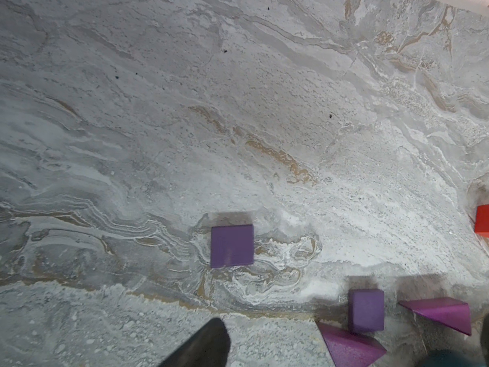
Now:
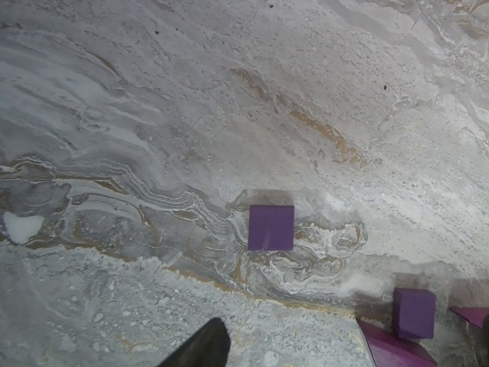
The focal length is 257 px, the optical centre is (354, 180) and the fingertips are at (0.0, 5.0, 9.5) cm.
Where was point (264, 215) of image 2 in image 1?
[225, 235]
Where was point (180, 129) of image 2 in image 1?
[141, 163]
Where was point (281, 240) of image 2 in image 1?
[242, 256]
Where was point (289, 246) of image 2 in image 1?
[250, 261]
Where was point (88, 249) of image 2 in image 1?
[49, 282]
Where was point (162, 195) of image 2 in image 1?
[125, 225]
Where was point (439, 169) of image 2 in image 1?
[382, 182]
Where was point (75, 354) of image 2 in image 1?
out of view
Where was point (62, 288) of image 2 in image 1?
[22, 323]
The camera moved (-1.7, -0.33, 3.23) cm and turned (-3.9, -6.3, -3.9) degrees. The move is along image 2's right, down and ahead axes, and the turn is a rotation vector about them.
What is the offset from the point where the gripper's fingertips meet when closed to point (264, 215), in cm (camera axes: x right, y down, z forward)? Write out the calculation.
Match in image 1: (225, 235)
Lens distortion: small
Without the rotation = (225, 235) rotated by (3.9, 6.3, 3.9) degrees = (257, 207)
Disparity in y = 207 − 215 = -8 px, too small to triangulate
Depth ≈ 17.7 cm
Right of the camera ≈ -6.2 cm
Down from the camera ≈ 2.2 cm
Offset = (right, down, depth) − fingertips = (-6.2, 2.2, 17.7) − (0.0, 5.0, 9.5) = (-6.2, -2.8, 8.2) cm
Between the fingers? no
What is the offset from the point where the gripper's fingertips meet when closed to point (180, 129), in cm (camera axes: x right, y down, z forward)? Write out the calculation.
Match in image 1: (141, 163)
Lens distortion: small
Without the rotation = (141, 163) rotated by (3.9, 6.3, 3.9) degrees = (185, 135)
Disparity in y = 135 − 129 = 6 px, too small to triangulate
Depth ≈ 18.5 cm
Right of the camera ≈ -12.5 cm
Down from the camera ≈ -3.5 cm
Offset = (right, down, depth) − fingertips = (-12.5, -3.5, 18.5) − (0.0, 5.0, 9.5) = (-12.5, -8.5, 9.0) cm
Between the fingers? no
